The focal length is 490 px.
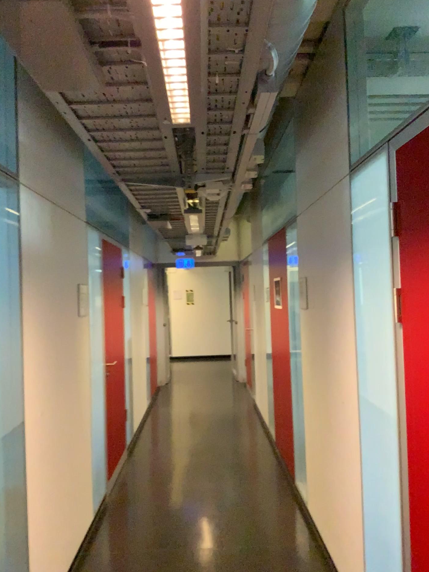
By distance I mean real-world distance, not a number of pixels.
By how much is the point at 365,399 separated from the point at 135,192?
2.11 metres

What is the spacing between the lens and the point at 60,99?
172 centimetres

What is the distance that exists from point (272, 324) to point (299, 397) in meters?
1.19

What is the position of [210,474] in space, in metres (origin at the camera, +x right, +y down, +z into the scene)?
(-0.03, 1.65, 4.28)

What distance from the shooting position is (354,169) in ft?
7.16

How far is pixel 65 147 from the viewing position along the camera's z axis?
2.98m

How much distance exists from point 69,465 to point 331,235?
6.55 feet

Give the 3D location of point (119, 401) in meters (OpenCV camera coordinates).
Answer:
(-0.90, 1.10, 4.65)

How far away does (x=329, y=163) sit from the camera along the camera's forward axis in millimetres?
2515

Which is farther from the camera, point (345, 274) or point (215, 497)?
point (215, 497)

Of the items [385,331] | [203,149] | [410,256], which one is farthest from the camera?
[203,149]

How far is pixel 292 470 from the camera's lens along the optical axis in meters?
3.93

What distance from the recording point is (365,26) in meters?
2.57

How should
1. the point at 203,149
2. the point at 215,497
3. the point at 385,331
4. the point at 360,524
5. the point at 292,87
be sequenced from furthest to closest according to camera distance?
the point at 215,497 > the point at 292,87 > the point at 203,149 > the point at 360,524 > the point at 385,331

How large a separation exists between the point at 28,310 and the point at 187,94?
1.29 m

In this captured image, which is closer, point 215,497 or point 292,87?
point 292,87

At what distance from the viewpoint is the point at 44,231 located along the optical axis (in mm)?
2542

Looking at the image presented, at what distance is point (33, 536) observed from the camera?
2252 mm

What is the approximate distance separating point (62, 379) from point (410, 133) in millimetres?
2194

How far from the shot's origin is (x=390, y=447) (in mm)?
1799

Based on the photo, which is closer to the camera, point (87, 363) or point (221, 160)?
point (221, 160)

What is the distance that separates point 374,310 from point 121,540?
2.37 m

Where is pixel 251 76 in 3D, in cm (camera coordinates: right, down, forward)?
(12, -70, 163)
